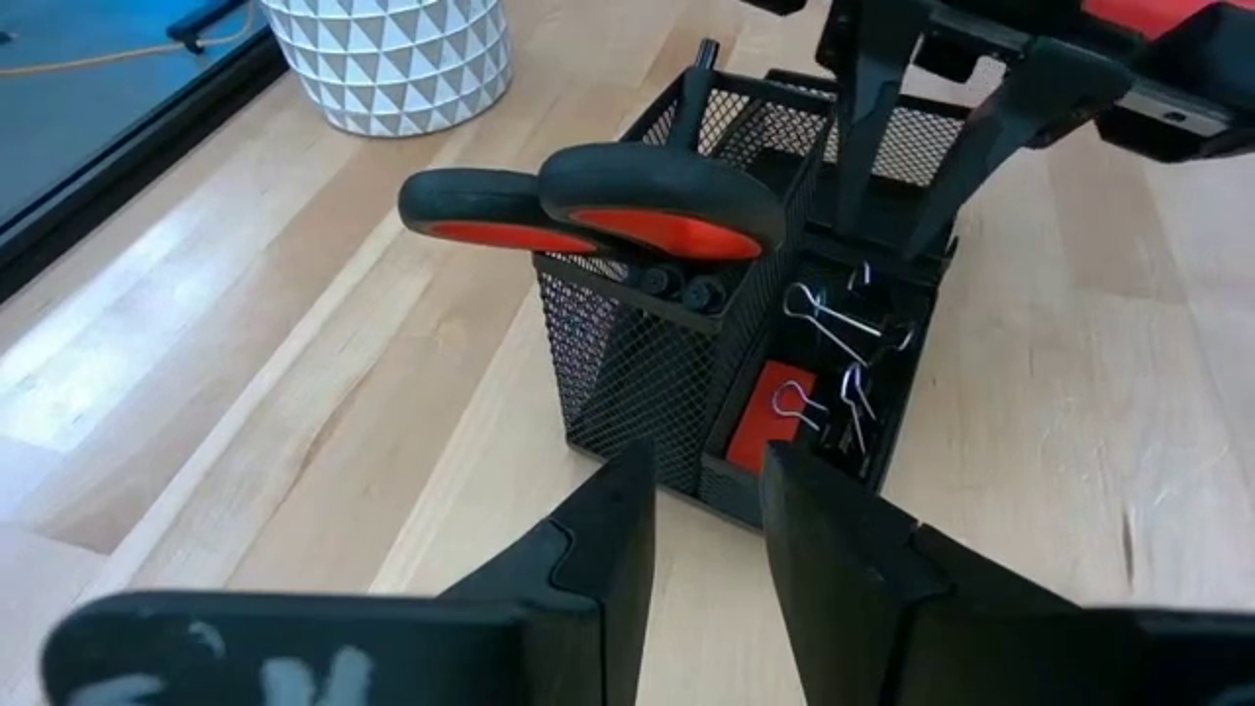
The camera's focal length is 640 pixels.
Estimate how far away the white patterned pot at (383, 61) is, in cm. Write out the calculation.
True size: about 12.1 cm
Opposite edges: (293, 68), (510, 68)
Apparent size = 510 - 293 = 217 px
Distance from the camera = focal length * true size / apparent size = 640 * 12.1 / 217 = 35.7 cm
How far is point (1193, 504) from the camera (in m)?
0.22
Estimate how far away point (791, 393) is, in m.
0.24
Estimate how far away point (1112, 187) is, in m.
0.33
